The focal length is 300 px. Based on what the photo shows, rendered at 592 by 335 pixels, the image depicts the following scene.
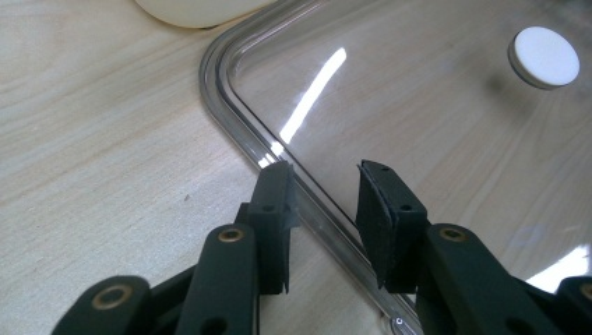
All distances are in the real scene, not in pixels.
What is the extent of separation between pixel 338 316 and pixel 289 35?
0.129m

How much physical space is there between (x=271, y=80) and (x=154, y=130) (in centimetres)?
5.5

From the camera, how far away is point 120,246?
96mm

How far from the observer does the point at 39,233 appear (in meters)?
0.092

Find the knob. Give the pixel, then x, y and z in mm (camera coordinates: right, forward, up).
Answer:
[545, 57], at (138, 167, 61)

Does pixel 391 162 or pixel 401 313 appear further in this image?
pixel 391 162

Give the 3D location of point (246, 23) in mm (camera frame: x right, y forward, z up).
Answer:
(-24, 148, 71)

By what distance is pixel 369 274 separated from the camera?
11.2 cm

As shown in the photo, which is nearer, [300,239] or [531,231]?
[300,239]

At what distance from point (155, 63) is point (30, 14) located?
51 millimetres

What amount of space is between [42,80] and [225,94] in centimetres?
6.6

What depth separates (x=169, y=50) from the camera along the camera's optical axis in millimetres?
131

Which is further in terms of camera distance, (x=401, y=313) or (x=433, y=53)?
(x=433, y=53)

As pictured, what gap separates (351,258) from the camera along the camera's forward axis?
0.113 m

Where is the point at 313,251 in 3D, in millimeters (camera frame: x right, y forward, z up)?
(6, 111, -31)

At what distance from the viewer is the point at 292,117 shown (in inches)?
5.22

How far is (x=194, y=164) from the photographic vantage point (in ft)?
0.371

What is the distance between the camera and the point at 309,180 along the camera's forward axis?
0.401 ft
